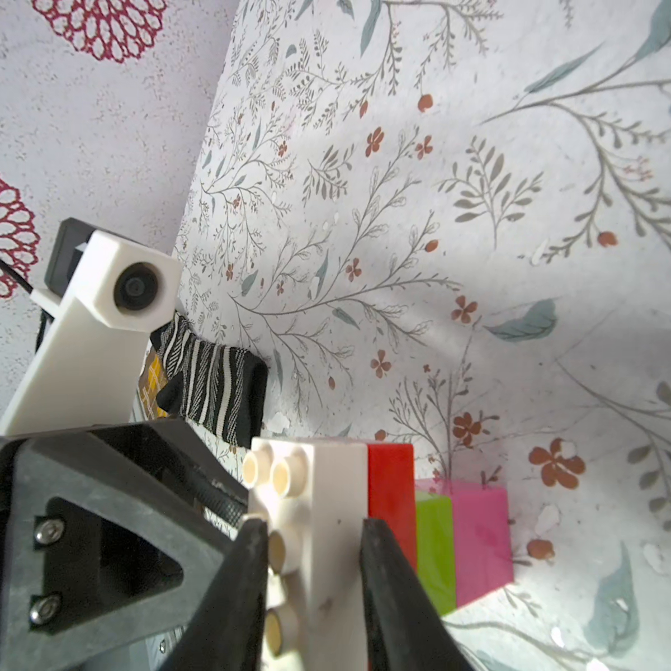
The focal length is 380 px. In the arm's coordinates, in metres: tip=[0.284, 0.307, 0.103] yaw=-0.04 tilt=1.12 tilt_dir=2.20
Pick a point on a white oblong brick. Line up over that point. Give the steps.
White oblong brick: at (332, 511)
Going straight down, the gripper lands at: (411, 528)
Gap right in the image ≈ 0.010 m (measured in the arm's xy plane; from this camera angle, the point appears left of the landing spot)
Gap up in the image ≈ 0.007 m
Image right, in the arm's axes = (cos(yaw), sin(yaw)) = (cos(-0.04), sin(-0.04)) = (0.999, -0.040)
Image up, in the arm's axes = (-sin(yaw), cos(yaw)) = (0.040, 0.999)
Move = gap right · image right + gap up · image up = 0.010 · (0.999, -0.040) + 0.007 · (0.040, 0.999) = (0.010, 0.007) m
New position = tip + move = (0.284, 0.307) + (0.010, 0.007) = (0.294, 0.314) m
Length of the move = √(0.010² + 0.007²) = 0.012 m
Lined up before the move (within 0.02 m)? 0.012 < 0.02, so yes
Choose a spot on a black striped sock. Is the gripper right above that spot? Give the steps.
Black striped sock: at (211, 377)
Going straight down, the gripper lands at: (411, 528)
Gap right in the image ≈ -0.273 m
Gap up in the image ≈ 0.092 m
Image right, in the arm's axes = (cos(yaw), sin(yaw)) = (cos(-0.04), sin(-0.04)) = (0.999, -0.040)
Image up, in the arm's axes = (-sin(yaw), cos(yaw)) = (0.040, 0.999)
Move = gap right · image right + gap up · image up = -0.273 · (0.999, -0.040) + 0.092 · (0.040, 0.999) = (-0.269, 0.103) m
New position = tip + move = (0.284, 0.307) + (-0.269, 0.103) = (0.015, 0.410) m
Length of the move = √((-0.269)² + 0.103²) = 0.288 m
Lined up (within 0.02 m)? 0.288 ≥ 0.02, so no
